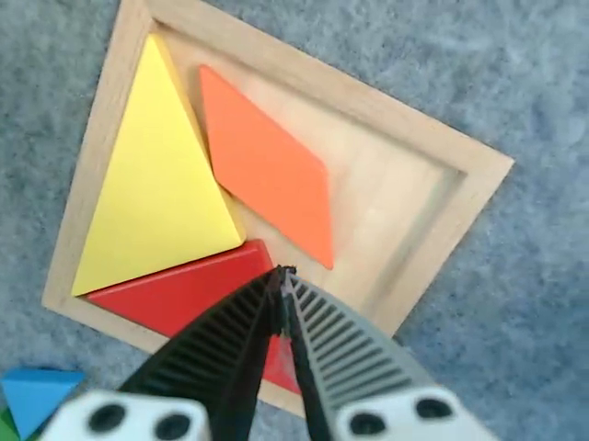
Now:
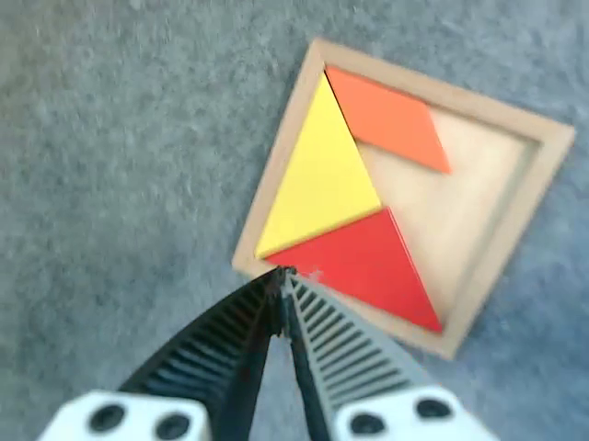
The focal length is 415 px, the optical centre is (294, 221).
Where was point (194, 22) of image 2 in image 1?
out of view
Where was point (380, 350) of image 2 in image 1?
on the gripper
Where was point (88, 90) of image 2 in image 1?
out of view
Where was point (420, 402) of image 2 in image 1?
on the gripper
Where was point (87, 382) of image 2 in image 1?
out of view
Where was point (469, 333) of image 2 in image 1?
hidden
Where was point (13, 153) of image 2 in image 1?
out of view
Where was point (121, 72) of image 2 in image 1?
out of view
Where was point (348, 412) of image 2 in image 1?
on the gripper
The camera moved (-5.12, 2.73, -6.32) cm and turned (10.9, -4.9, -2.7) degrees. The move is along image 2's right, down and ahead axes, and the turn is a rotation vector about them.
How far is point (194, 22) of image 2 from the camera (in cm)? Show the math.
Same point in image 1: out of view, so can't triangulate
Depth by eye: about 21.2 cm
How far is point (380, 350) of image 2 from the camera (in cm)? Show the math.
Same point in image 1: it moves with the camera, so can't triangulate
Depth by eye: about 9.1 cm
